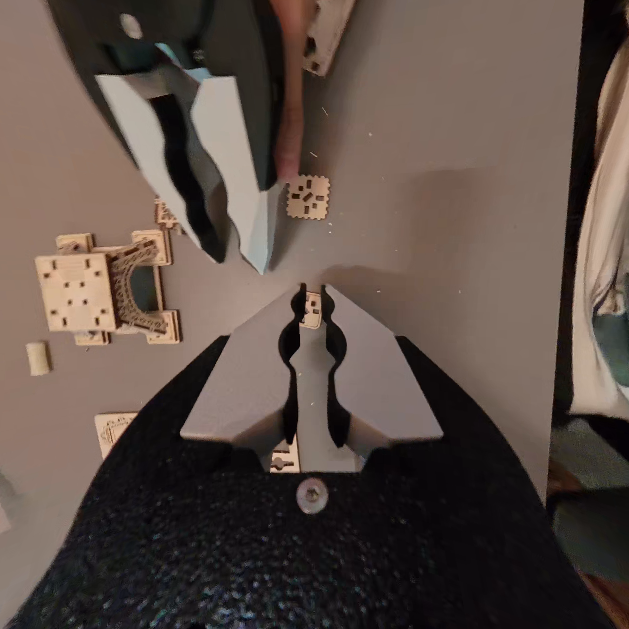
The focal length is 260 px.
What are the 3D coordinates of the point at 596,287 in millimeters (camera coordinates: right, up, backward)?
(217, 21, -203)

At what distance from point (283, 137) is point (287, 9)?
0.141 ft

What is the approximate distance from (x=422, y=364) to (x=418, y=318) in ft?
0.362

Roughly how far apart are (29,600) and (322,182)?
7.71 inches

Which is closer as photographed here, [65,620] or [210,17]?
[65,620]

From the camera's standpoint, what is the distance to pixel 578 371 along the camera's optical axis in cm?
23.5

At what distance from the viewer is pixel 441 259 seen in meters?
0.180

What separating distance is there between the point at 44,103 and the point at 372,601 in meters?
0.309

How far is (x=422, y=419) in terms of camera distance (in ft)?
0.224

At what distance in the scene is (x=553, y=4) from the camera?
0.152 metres

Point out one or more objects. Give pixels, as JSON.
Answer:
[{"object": "small square plate", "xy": [311, 311]}]

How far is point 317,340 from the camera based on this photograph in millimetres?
195

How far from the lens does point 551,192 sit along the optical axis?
16.8cm

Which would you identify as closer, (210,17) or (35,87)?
(210,17)

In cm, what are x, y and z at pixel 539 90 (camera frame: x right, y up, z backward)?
(13.6, 13.5, -16.0)

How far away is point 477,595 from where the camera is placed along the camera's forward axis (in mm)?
39

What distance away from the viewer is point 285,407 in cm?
7.1

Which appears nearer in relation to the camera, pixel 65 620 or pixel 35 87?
pixel 65 620
